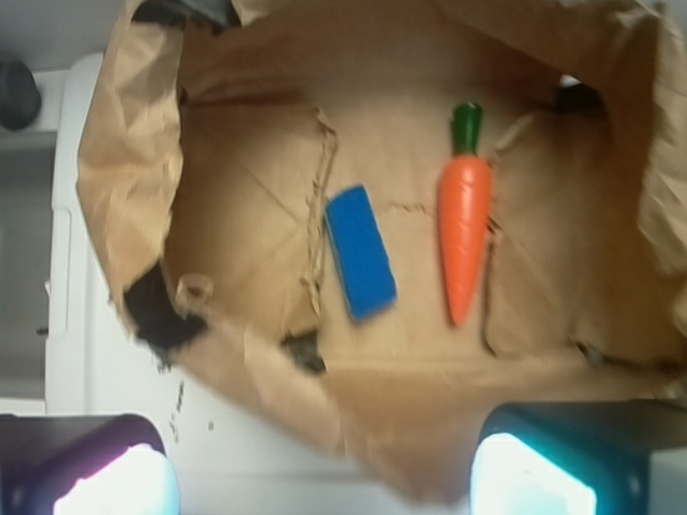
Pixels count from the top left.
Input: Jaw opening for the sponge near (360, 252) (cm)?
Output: around 2.9cm
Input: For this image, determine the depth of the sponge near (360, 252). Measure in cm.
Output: around 23.0cm
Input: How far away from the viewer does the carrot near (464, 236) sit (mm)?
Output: around 233mm
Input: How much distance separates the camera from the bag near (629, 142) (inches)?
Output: around 7.4in
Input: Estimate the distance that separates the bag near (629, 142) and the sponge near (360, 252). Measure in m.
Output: around 0.143m
